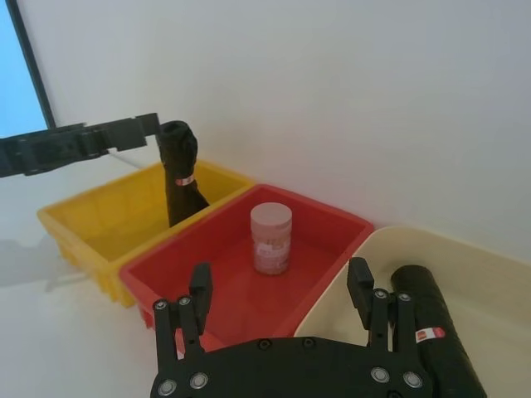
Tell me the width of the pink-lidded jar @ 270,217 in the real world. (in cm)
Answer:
4.3cm.
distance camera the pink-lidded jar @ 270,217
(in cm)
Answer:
37.9cm.
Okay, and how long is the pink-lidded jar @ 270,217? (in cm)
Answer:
8.8cm.
